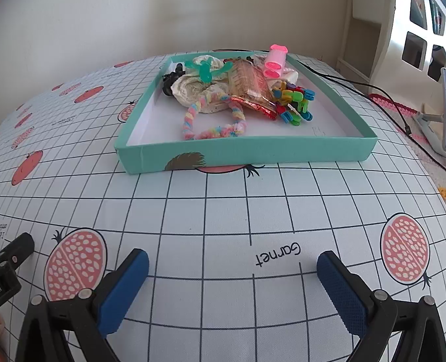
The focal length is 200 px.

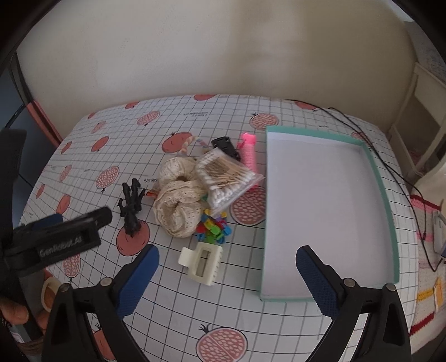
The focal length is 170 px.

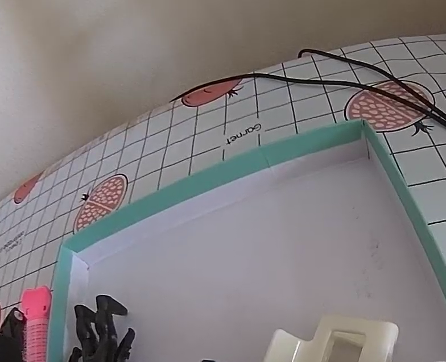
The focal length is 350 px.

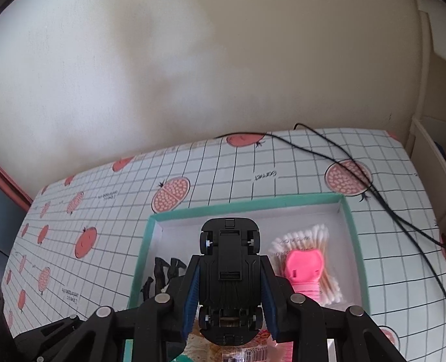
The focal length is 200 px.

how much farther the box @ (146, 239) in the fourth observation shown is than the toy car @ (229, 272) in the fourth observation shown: 4.9 inches
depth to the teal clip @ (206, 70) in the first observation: 8.7 inches
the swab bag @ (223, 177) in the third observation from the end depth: 8.5 inches
